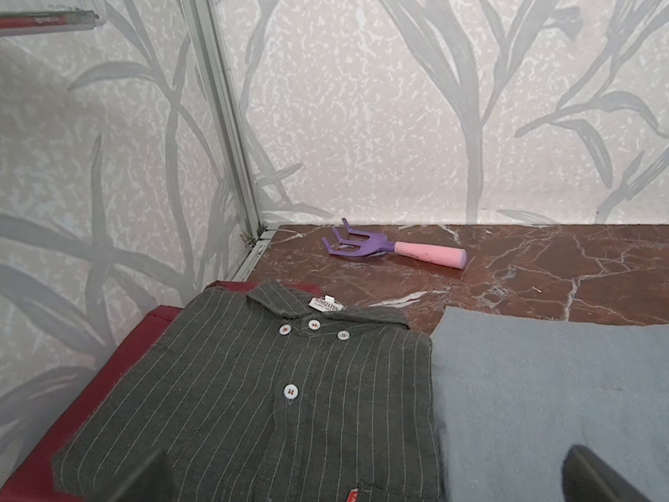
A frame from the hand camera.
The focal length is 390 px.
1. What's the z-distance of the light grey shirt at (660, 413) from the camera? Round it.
33 cm
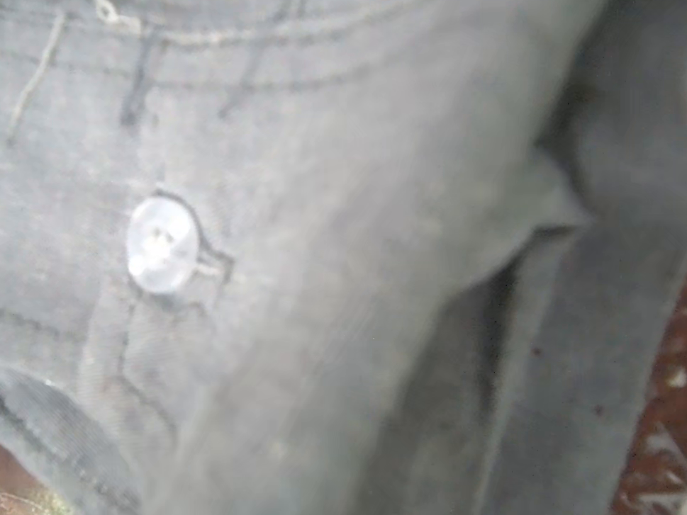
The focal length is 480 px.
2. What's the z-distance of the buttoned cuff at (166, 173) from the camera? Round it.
7 cm
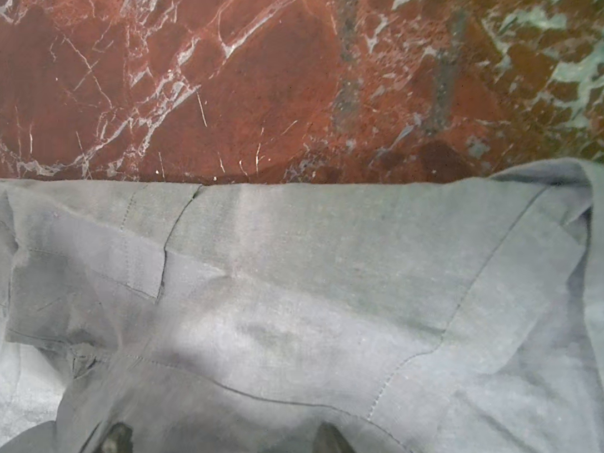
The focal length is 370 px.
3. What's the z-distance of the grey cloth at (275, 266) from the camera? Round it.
17 cm
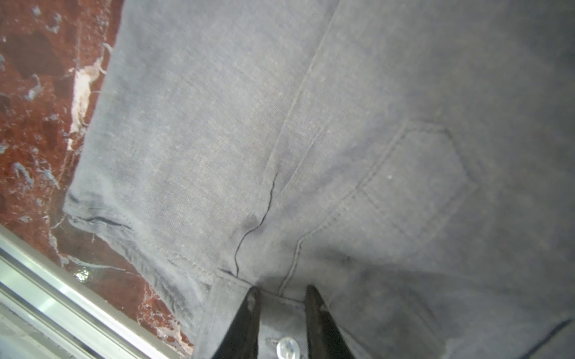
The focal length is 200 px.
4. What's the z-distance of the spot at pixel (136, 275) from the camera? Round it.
13 cm
